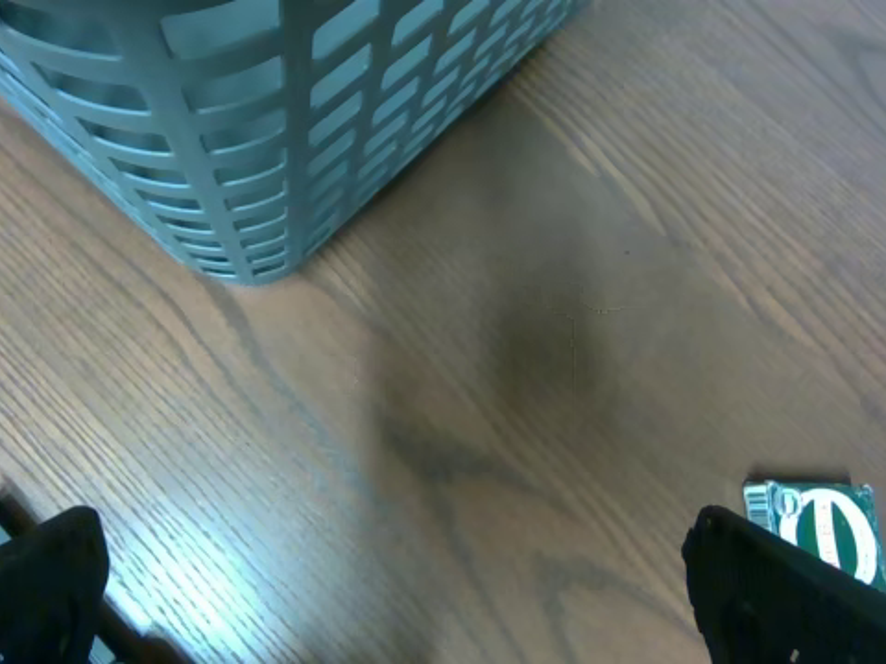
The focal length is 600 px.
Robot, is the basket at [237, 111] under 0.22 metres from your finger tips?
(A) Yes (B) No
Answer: A
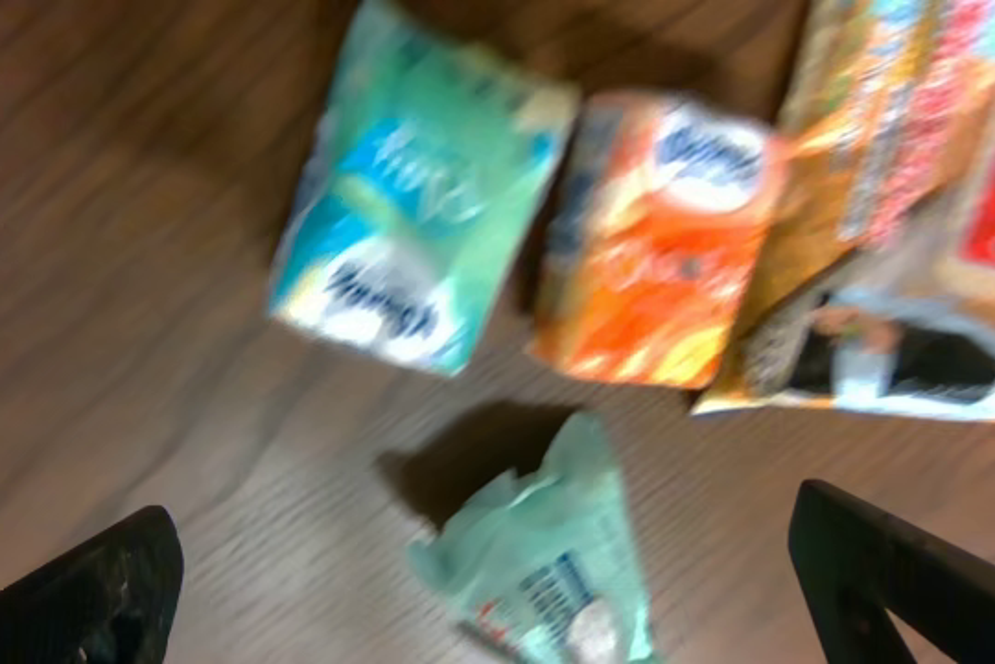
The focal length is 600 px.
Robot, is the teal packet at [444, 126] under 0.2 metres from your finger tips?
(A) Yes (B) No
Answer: A
